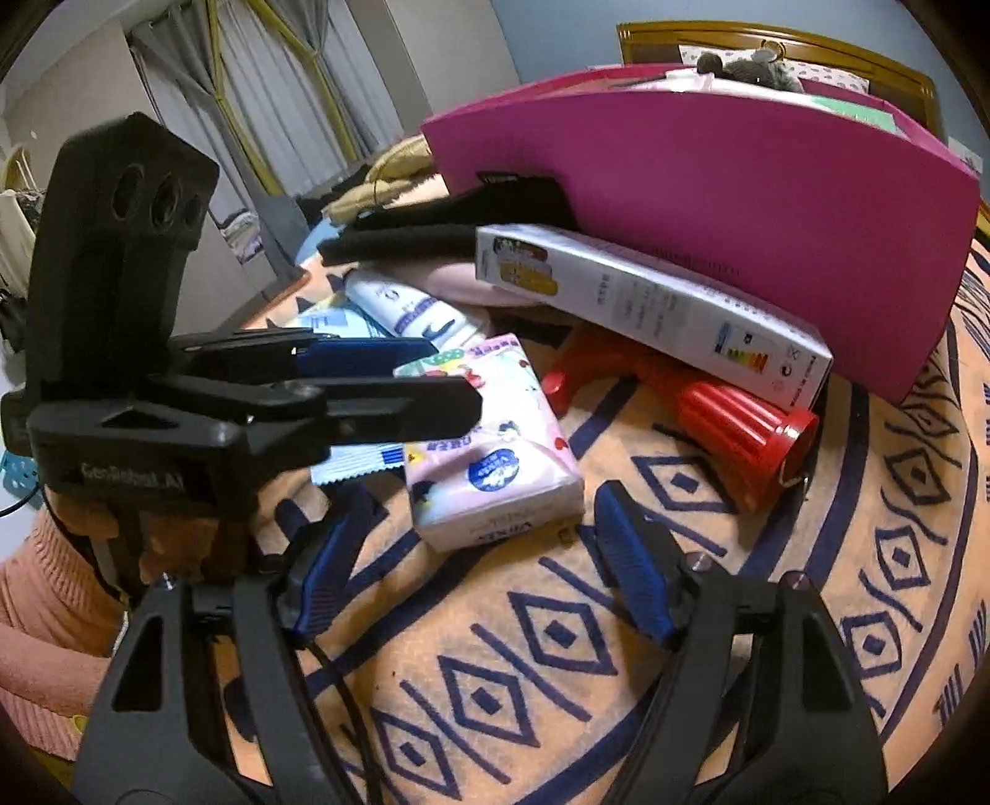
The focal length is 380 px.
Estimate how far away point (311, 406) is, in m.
0.09
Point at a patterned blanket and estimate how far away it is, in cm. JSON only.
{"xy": [619, 649], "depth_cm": 8.6}
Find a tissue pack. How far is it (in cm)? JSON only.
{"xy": [495, 458], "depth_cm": 11.5}
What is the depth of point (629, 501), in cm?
9.6
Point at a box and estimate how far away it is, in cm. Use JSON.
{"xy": [742, 185], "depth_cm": 9.7}
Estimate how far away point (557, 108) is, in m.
0.13
